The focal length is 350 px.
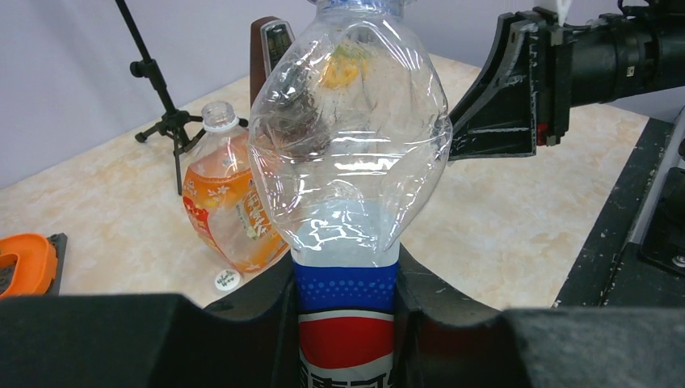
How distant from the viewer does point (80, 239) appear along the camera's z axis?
1.505 ft

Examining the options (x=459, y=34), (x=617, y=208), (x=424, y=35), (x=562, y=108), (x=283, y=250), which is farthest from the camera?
(x=424, y=35)

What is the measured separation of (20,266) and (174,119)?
262mm

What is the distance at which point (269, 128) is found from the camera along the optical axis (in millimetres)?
93

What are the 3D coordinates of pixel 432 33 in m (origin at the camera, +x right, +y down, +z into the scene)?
(0.207, -0.393, 0.850)

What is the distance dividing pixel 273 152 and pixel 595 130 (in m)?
0.661

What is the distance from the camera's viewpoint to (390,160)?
0.312ft

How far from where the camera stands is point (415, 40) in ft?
0.332

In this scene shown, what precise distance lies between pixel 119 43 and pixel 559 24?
2.091 feet

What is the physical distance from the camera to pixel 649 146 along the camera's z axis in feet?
1.806

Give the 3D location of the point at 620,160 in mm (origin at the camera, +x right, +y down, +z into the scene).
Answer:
(415, -51, 525)

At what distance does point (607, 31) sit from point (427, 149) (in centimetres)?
24.8

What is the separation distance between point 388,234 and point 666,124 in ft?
2.432

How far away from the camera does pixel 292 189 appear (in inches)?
3.64

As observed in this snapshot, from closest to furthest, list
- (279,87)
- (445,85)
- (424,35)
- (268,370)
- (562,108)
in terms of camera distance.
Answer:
(268,370) → (279,87) → (562,108) → (445,85) → (424,35)

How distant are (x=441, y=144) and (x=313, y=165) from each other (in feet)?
0.123

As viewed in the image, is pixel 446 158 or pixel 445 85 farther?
pixel 445 85

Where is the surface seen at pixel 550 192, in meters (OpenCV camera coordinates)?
(0.282, -0.002, 0.483)

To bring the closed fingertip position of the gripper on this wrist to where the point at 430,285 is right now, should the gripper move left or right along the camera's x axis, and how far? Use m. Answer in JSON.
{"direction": "right", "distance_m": 0.021}

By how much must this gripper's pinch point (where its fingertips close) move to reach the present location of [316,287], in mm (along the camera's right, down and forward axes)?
(-8, 5, -59)

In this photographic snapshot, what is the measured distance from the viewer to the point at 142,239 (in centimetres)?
45.4

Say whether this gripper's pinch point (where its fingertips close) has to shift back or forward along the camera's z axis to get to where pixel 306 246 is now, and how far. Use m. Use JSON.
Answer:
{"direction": "back", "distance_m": 0.060}

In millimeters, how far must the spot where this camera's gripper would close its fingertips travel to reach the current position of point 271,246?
270

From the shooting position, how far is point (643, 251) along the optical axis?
398 millimetres

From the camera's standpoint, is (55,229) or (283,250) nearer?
(283,250)

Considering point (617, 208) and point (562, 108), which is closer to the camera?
point (562, 108)

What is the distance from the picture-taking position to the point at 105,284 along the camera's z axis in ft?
1.340
